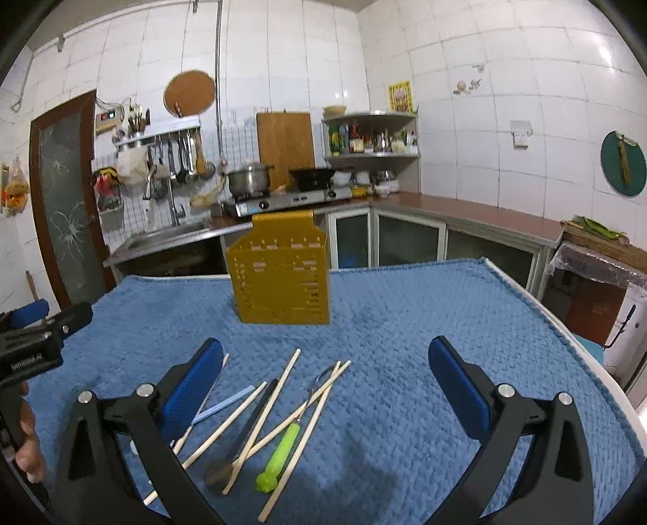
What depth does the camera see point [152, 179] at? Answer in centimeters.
Maybe 107.7 centimeters.
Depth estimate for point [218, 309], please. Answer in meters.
I'd say 0.442 meters.
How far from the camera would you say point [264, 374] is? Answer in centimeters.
Point [264, 374] sits about 29.3 centimeters away.
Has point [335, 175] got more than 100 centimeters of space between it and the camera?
yep
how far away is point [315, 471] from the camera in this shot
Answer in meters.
0.169 meters.
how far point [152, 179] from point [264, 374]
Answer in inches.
About 52.2 inches apart.
